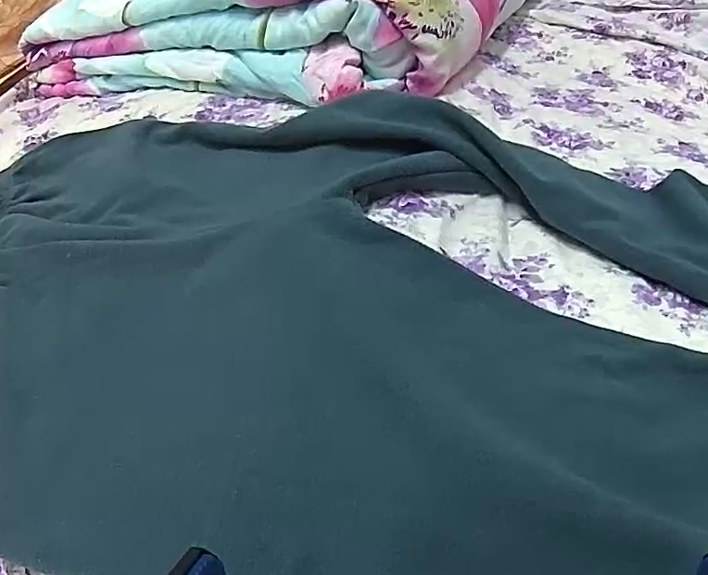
1. From where this photo was taken, how far away is the spot at pixel (171, 521) in centimeters? A rough figure will do.
Around 17 cm
2. quick q: the spot at pixel (634, 357) farther from cam than the spot at pixel (417, 166)? Reply YES or NO.
NO
3. What is the depth value of the spot at pixel (453, 419) in centimeters? A rough figure will do.
Around 19 cm
4. How far from the camera would you say the spot at pixel (235, 329) is in centimeters? A rough figure will do.
Around 23 cm
5. Which is further into the scene, the spot at pixel (340, 389) or the spot at pixel (72, 126)?
The spot at pixel (72, 126)
6. How far is the spot at pixel (72, 126) away from the spot at pixel (634, 357) in centimeters? A rough figure will do.
Around 45 cm
7. Roughly how far is the spot at pixel (235, 329) from the spot at pixel (417, 166) in the actual scene in centimeters? A rough figure will do.
Around 14 cm
